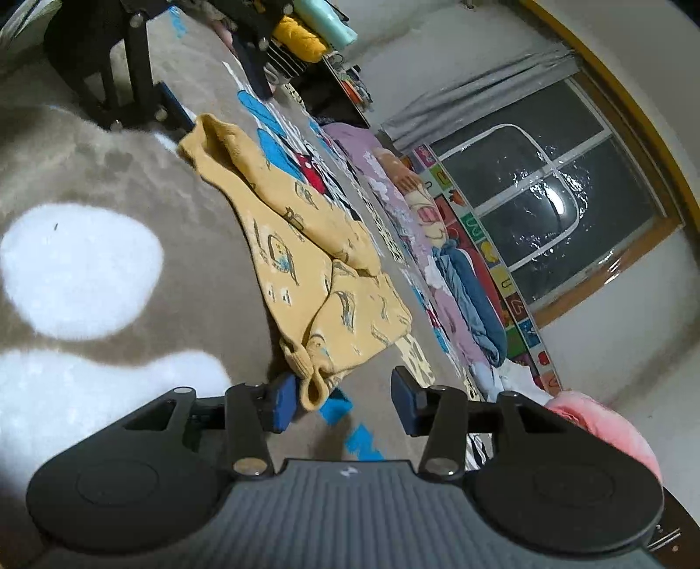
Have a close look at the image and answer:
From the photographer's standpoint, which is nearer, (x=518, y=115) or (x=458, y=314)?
(x=458, y=314)

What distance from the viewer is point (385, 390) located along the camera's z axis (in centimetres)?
26.0

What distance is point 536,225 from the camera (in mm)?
1665

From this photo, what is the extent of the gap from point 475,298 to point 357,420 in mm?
1293

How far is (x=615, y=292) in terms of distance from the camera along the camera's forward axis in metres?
1.49

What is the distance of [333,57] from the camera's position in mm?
1703

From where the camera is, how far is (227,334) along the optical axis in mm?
134

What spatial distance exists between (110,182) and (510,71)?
89.50 inches

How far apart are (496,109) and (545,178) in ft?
1.76

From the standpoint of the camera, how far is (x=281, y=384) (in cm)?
10.5

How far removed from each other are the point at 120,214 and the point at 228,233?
0.230ft

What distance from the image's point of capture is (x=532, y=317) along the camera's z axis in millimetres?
1641

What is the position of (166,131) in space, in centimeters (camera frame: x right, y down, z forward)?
(-10.9, -9.9, 15.8)

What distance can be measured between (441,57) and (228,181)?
238.1 cm

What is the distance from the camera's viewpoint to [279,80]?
0.54m

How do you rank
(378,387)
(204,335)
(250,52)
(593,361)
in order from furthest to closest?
(593,361), (378,387), (250,52), (204,335)

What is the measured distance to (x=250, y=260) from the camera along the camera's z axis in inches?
7.04

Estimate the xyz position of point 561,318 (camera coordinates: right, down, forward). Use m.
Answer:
(1.269, 0.139, 1.614)

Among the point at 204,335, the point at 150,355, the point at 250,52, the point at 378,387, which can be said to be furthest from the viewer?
the point at 378,387

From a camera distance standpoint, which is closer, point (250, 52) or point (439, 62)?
point (250, 52)

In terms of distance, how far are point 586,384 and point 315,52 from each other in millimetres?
2121

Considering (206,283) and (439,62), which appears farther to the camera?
(439,62)

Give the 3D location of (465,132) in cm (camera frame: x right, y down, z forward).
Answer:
(74.5, -101.8, 176.5)
